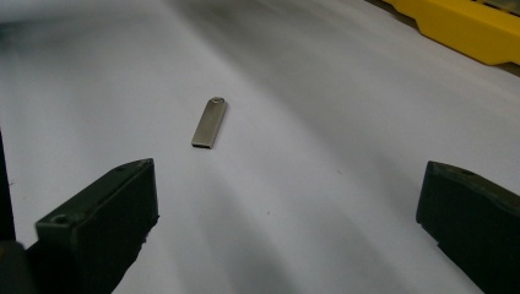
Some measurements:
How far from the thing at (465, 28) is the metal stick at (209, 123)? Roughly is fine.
173 millimeters
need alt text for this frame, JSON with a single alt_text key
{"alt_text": "Small silver metal stick, like a USB drive, lying on a pale surface between two dark gripper fingers, with a yellow object at the top right"}
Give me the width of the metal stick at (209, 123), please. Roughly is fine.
14 millimeters
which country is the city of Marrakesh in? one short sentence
Marrakesh is in Morocco.
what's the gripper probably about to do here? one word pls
Grasping
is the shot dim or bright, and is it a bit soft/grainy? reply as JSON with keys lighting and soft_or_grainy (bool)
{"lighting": "dim", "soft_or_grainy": true}
